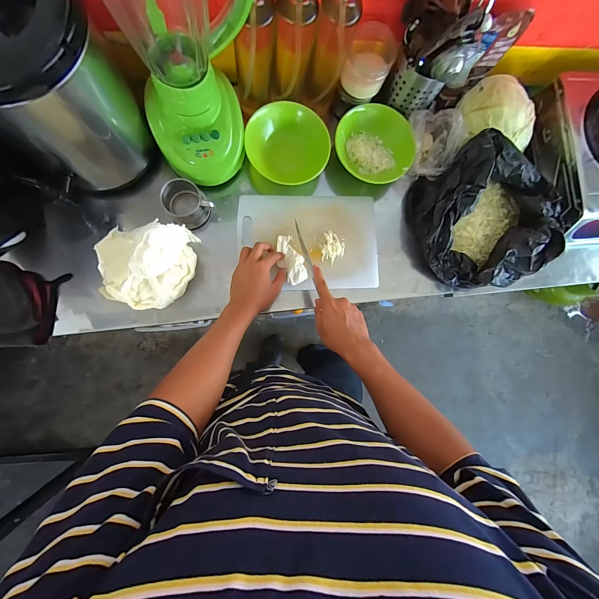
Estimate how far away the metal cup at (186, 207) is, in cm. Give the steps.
Opposite edges: (166, 182), (205, 224)
Actual span ≈ 11.8 cm
Span in the image = sqrt((205 - 166)^2 + (224 - 182)^2) = 57 px
Focal length ≈ 280 px
Distance = focal length * actual span / span in the image = 280 * 11.8 / 57 = 58.0 cm
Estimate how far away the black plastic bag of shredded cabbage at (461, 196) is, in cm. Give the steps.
Opposite edges: (423, 264), (542, 176)
Actual span ≈ 32.3 cm
Span in the image = sqrt((542 - 423)^2 + (264 - 176)^2) = 148 px
Distance = focal length * actual span / span in the image = 280 * 32.3 / 148 = 61.1 cm
